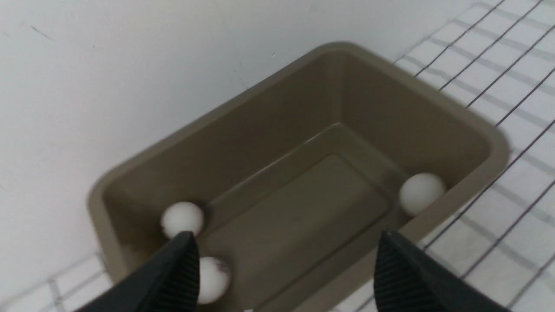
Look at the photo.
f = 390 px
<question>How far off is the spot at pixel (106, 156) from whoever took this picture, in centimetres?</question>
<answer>33.4 cm.</answer>
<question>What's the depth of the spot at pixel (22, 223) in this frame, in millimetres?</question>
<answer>320 mm.</answer>
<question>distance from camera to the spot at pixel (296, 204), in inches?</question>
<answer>16.2 in.</answer>
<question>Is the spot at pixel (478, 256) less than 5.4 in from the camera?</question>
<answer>No.</answer>
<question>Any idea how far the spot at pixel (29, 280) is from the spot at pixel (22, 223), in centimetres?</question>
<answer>6.7 cm.</answer>
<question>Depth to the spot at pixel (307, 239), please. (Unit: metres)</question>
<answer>0.383 m.</answer>
